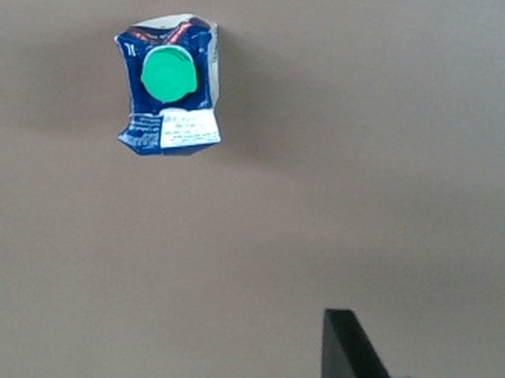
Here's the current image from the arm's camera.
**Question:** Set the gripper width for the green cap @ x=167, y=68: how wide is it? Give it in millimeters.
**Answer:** 33 mm

